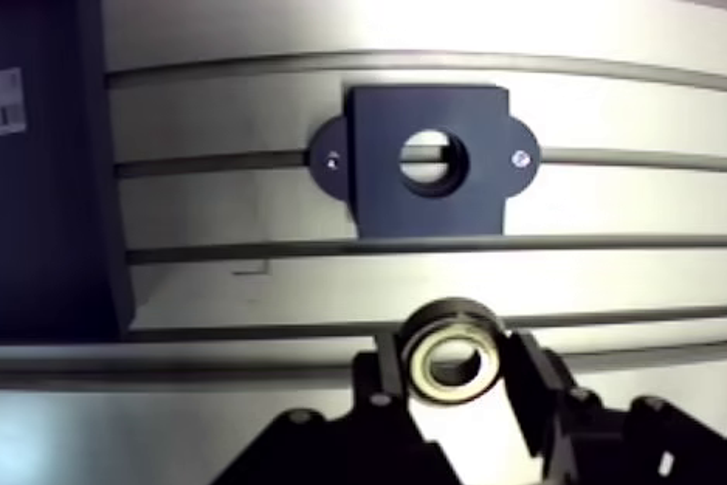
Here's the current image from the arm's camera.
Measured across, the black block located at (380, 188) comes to 7.4 cm.
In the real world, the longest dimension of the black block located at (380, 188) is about 12.0 cm.
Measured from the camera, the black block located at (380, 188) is 28.3 cm away.
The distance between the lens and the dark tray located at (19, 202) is 29.7 cm.
